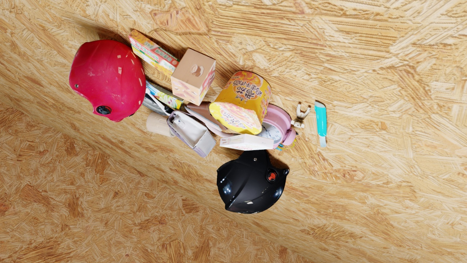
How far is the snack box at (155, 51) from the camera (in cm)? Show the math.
Edge pixels: (128, 36), (175, 69)
Actual size parallel to the image plane ~ 14.9 cm
Size in pixels = sqrt((175 - 128)**2 + (69 - 36)**2) = 57 px
Focal length ~ 330 px
Depth = focal length * actual size / size in pixels = 330 * 14.9 / 57 = 86.3 cm
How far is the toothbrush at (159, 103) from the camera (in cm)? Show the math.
Edge pixels: (145, 89), (169, 115)
Actual size parallel to the image plane ~ 11.7 cm
Size in pixels = sqrt((169 - 145)**2 + (115 - 89)**2) = 35 px
Depth = focal length * actual size / size in pixels = 330 * 11.7 / 35 = 110.3 cm
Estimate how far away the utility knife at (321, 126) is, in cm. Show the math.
Edge pixels: (319, 101), (325, 147)
Actual size parallel to the image plane ~ 11.8 cm
Size in pixels = sqrt((325 - 319)**2 + (147 - 101)**2) = 46 px
Depth = focal length * actual size / size in pixels = 330 * 11.8 / 46 = 84.7 cm
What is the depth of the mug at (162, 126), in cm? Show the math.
Edge pixels: (146, 127), (174, 135)
Actual size parallel to the image plane ~ 11.5 cm
Size in pixels = sqrt((174 - 146)**2 + (135 - 127)**2) = 29 px
Depth = focal length * actual size / size in pixels = 330 * 11.5 / 29 = 130.9 cm
